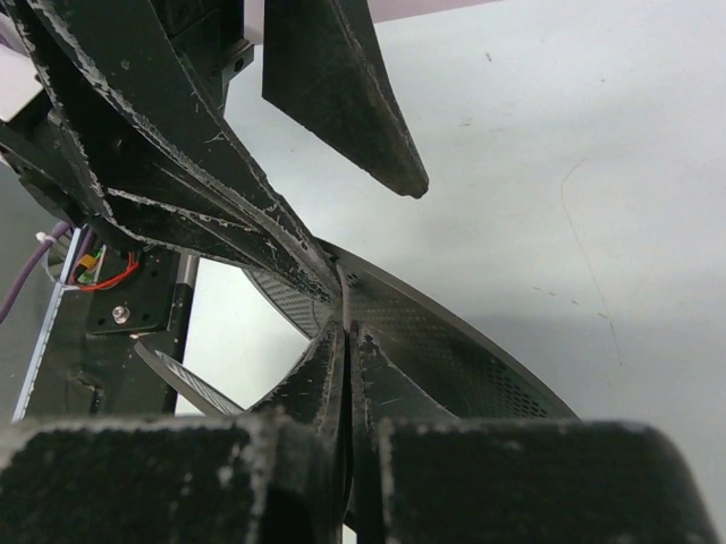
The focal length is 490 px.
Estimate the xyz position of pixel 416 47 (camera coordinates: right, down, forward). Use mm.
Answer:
(56, -233, 505)

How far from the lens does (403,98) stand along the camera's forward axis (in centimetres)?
47.3

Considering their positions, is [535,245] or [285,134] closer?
[535,245]

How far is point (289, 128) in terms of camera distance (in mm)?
480

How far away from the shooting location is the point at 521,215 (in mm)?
386

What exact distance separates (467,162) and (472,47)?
0.492 feet

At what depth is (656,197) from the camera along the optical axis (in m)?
0.374

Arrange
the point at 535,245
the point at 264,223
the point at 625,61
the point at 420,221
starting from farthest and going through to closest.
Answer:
the point at 625,61
the point at 420,221
the point at 535,245
the point at 264,223

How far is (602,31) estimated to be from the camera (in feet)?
1.540

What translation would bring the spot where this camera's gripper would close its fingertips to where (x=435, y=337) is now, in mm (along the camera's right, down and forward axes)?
(27, 3, 6)

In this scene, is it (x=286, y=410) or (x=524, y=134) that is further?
(x=524, y=134)

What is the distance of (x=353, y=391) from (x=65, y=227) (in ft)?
1.555

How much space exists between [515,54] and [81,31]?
461mm

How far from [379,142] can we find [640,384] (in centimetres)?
24.7

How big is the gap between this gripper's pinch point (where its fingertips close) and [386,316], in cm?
1.7

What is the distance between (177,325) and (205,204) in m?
0.271

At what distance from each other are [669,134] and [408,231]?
0.226 meters

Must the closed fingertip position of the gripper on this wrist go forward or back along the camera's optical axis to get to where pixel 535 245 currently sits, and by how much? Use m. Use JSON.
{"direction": "forward", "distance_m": 0.222}

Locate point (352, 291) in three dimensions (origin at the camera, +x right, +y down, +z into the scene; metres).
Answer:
(-0.004, 0.007, 0.161)

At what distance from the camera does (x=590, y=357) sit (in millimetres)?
323

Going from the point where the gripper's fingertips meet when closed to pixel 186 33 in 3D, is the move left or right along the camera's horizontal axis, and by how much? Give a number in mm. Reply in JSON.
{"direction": "left", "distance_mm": 48}

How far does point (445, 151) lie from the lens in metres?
0.431

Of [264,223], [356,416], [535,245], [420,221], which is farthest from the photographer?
[420,221]

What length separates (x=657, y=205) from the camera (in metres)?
0.370

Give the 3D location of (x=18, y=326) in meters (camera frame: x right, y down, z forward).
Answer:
(-0.303, 0.049, 0.417)

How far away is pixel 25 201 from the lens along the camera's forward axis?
0.497 metres
